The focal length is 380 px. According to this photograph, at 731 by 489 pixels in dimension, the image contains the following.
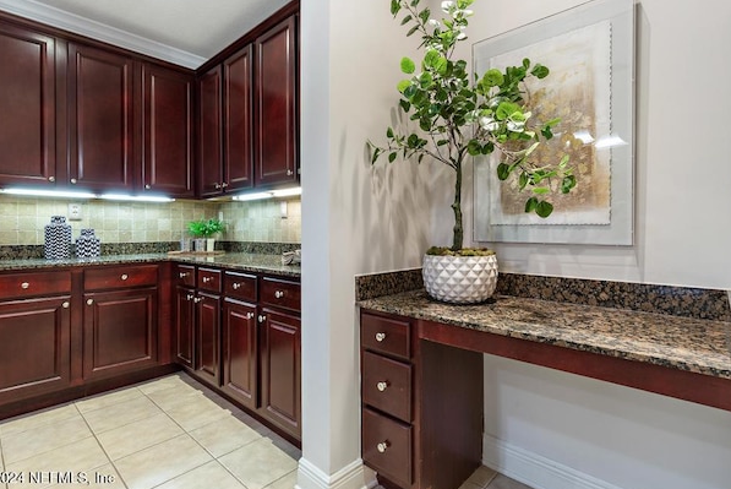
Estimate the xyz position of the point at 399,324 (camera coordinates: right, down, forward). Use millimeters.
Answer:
(130, 300, 1447)

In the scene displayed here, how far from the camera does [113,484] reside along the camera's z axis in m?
1.68

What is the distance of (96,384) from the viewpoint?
260 centimetres

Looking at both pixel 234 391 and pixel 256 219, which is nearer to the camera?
pixel 234 391

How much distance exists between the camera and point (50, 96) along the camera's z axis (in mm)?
2504

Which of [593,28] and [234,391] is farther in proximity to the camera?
[234,391]

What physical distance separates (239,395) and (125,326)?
1.06 metres

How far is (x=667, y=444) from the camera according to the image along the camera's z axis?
1.31m

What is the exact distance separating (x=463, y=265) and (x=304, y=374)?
2.68 ft

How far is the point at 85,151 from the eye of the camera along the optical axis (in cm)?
265

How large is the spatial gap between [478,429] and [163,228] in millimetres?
2955

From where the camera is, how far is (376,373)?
5.06 ft

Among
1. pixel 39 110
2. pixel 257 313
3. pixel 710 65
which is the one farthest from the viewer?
pixel 39 110

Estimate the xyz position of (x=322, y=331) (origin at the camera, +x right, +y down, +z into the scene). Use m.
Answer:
(-0.17, 0.35, 1.54)

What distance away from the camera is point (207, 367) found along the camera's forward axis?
252cm

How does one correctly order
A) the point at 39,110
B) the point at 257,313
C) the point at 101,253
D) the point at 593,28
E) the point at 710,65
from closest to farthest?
the point at 710,65, the point at 593,28, the point at 257,313, the point at 39,110, the point at 101,253

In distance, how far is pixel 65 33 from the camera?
2527 mm

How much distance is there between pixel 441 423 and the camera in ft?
4.91

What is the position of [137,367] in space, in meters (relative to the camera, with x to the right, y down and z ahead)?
(-1.60, 0.86, 2.71)

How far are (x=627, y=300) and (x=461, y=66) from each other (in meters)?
1.04

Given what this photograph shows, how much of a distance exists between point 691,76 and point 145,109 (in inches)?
126

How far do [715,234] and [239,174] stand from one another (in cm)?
250

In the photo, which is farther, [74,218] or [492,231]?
[74,218]
